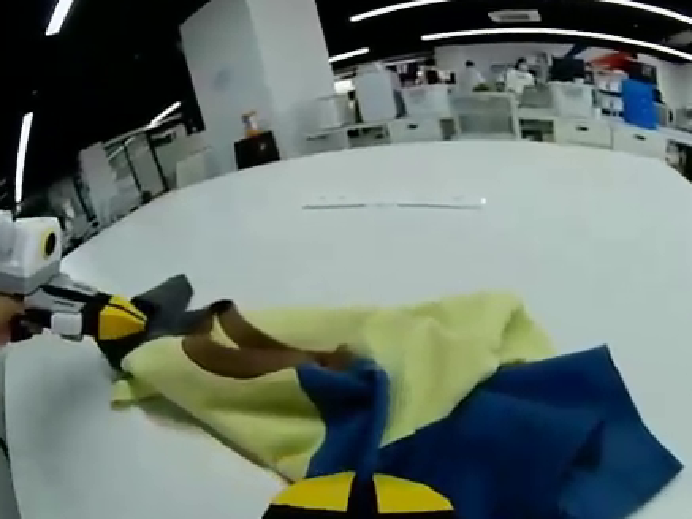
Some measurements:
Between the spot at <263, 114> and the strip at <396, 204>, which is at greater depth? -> the spot at <263, 114>
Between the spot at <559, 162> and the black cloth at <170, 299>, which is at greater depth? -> the spot at <559, 162>
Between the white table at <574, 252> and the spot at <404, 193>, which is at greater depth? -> the spot at <404, 193>
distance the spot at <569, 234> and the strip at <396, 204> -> 23.9cm
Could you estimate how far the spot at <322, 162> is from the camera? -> 96.4cm
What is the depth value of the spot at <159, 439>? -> 18.0cm
